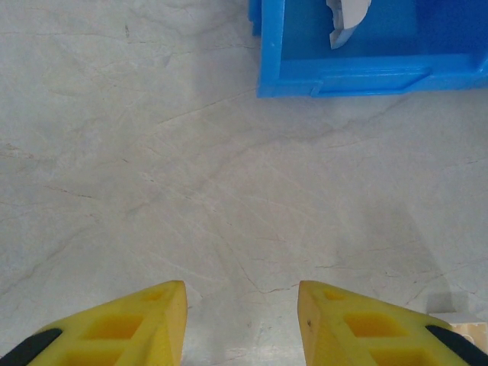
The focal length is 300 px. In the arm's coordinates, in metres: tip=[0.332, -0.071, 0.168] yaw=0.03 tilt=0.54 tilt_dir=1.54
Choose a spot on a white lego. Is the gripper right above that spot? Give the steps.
White lego: pixel (347, 19)
Spot straight below the gripper: (234, 243)
Error right in the picture ≈ 0.084 m
Error up in the picture ≈ 0.165 m
Picture right, in the arm's axes = (cos(yaw), sin(yaw)) = (cos(0.03), sin(0.03)) = (1.000, 0.030)
Picture up, in the arm's axes = (-sin(yaw), cos(yaw)) = (-0.030, 1.000)
Move = error right × picture right + error up × picture up = 0.084 × (1.000, 0.030) + 0.165 × (-0.030, 1.000) = (0.079, 0.168) m
New position = tip + move = (0.332, -0.071) + (0.079, 0.168) = (0.411, 0.097) m
Distance to move = √(0.079² + 0.168²) = 0.186 m
Lined up (within 0.02 m)? 0.186 ≥ 0.02, so no
